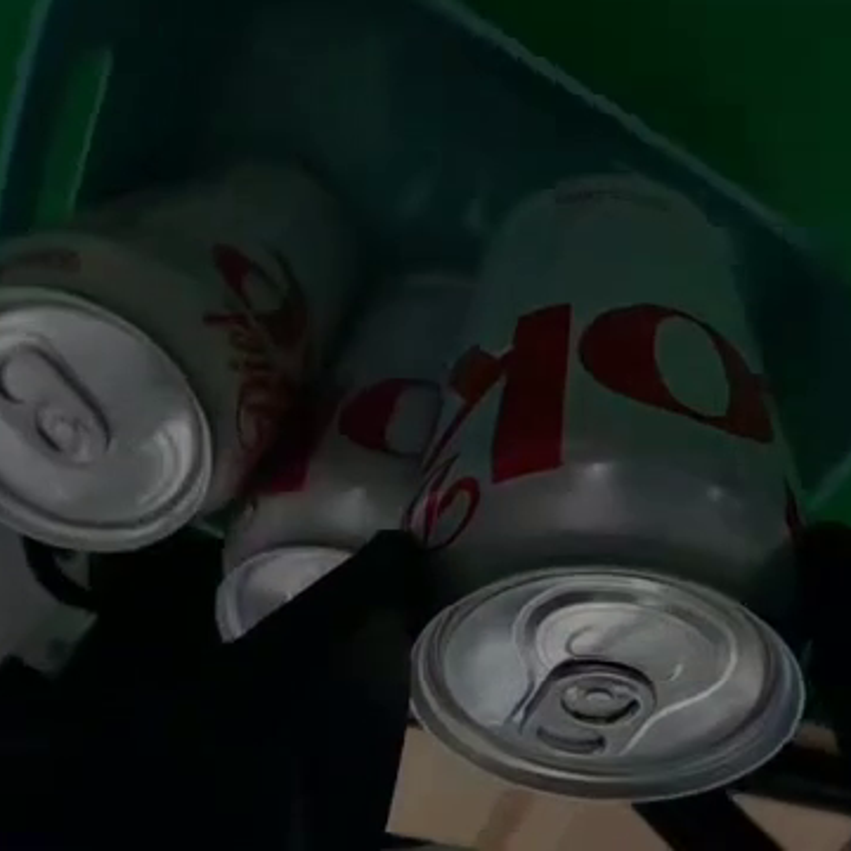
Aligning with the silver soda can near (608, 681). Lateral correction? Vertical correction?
right 0.1 cm, down 0.8 cm
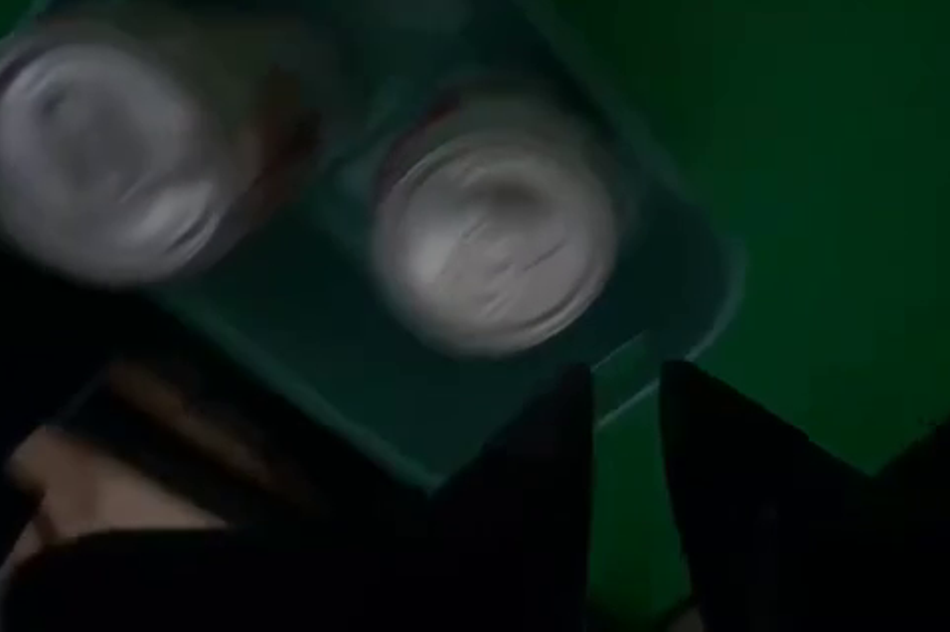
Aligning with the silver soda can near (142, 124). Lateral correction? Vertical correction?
left 10.2 cm, up 4.0 cm
